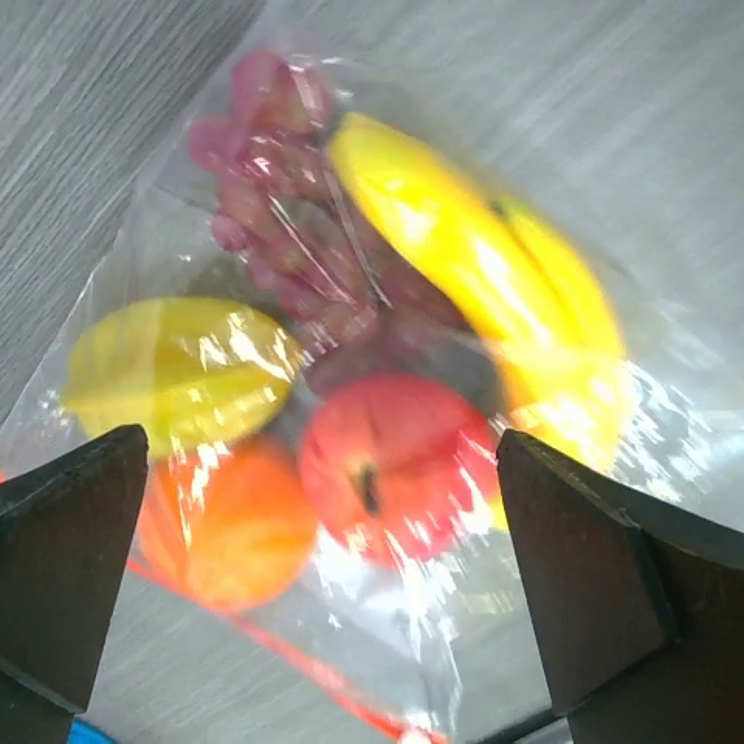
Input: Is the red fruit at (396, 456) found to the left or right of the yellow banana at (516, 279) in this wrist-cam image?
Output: left
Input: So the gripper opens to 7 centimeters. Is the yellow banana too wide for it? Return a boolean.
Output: false
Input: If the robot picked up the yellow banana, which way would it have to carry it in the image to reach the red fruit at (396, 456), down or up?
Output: down
